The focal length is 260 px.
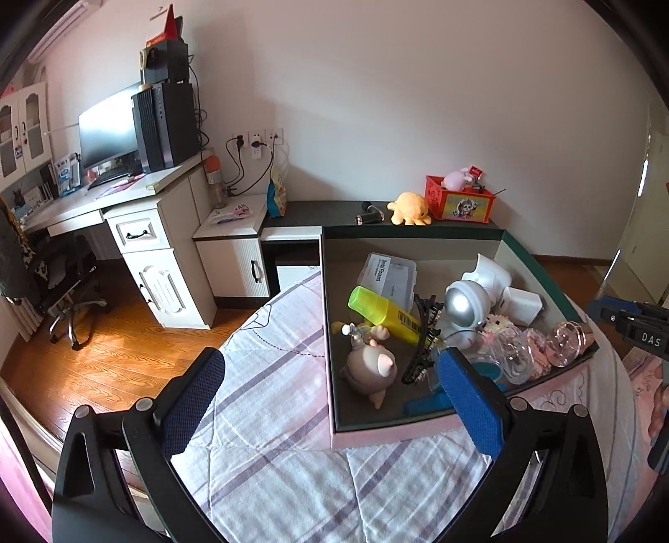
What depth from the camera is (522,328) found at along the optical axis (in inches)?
9.42

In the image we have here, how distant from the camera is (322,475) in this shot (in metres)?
0.145

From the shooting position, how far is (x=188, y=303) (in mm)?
1013

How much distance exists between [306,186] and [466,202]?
0.808m

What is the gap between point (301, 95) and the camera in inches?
38.35

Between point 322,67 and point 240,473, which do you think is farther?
point 322,67

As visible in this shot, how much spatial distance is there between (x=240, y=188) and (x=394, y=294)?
47.61 inches

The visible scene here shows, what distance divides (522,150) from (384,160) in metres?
0.907

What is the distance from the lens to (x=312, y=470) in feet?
0.485

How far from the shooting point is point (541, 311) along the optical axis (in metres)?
0.244

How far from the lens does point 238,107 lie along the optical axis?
981 mm

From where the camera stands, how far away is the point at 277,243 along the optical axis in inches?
40.30

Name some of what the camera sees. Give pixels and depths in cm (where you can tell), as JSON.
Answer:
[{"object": "monitor", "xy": [108, 138]}, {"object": "clear plastic case", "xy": [391, 272]}, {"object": "dark open box", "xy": [328, 334], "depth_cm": 18.8}, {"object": "white round gadget", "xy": [466, 302], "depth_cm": 19.7}, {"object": "pig figurine", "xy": [370, 370], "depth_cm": 17.4}, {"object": "striped bedspread", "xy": [267, 421], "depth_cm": 17.8}]

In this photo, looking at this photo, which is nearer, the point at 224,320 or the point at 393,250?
the point at 393,250

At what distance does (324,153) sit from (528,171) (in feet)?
4.186

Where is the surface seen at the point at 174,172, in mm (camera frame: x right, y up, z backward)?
(-582, 387, -790)

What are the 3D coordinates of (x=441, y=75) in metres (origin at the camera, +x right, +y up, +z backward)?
(0.552, 0.981, -0.891)
